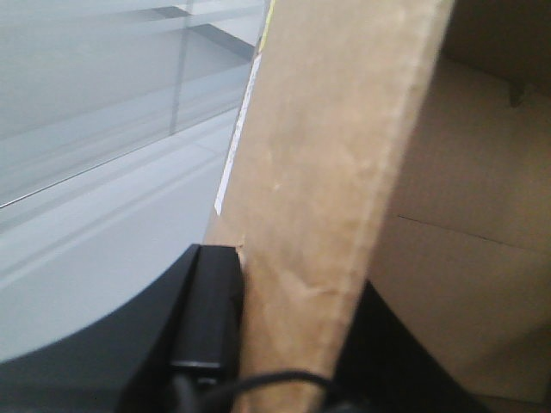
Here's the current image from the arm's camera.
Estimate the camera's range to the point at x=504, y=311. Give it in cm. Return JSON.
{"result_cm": 35.7}
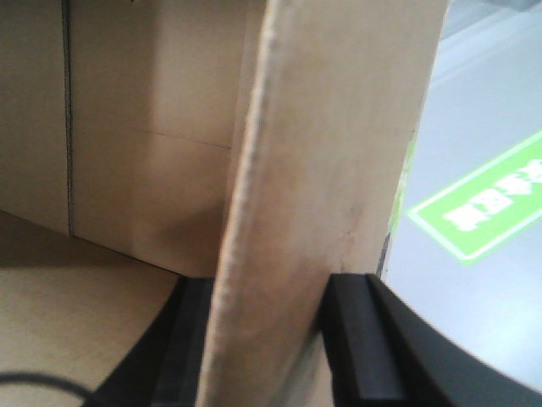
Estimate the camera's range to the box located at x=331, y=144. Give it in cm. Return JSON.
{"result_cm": 9.1}
